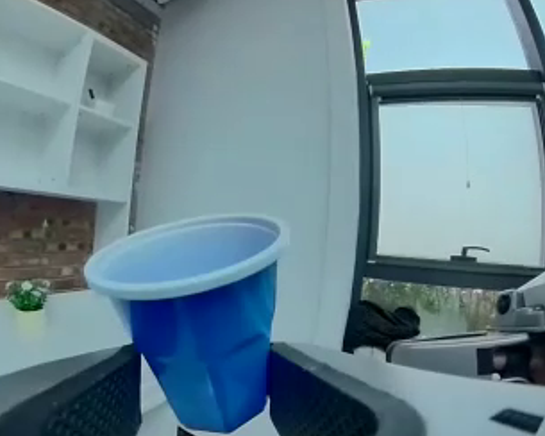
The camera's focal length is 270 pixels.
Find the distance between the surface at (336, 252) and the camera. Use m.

It's 1.024 meters away.

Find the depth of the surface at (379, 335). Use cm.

The surface at (379, 335) sits about 109.4 centimeters away.

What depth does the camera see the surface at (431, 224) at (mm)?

About 1181 millimeters.

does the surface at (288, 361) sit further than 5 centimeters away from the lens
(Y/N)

Y.

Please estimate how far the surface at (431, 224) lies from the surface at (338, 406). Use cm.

About 131.5 centimeters.

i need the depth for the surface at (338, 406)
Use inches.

That's 2.6 inches.

